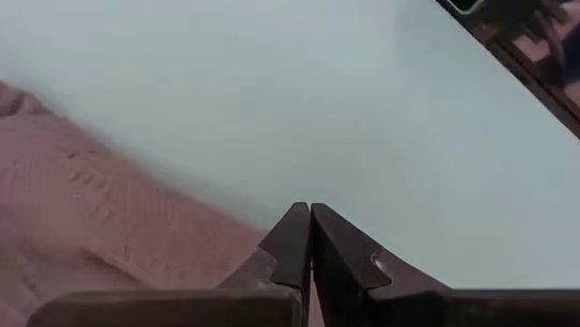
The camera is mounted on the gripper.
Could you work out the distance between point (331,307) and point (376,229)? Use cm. 12.5 centimetres
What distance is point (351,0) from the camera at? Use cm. 23.0 centimetres
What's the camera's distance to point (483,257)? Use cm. 20.1 centimetres
